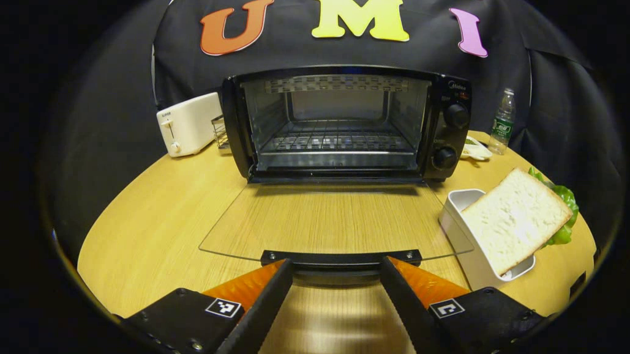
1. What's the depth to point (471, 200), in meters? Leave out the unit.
0.19
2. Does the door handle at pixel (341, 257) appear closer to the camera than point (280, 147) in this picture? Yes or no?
yes
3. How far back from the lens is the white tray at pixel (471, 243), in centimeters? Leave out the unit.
13
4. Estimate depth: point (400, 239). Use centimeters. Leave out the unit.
19
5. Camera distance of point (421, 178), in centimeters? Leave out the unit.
25
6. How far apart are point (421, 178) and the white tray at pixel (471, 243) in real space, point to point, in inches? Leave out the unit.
6
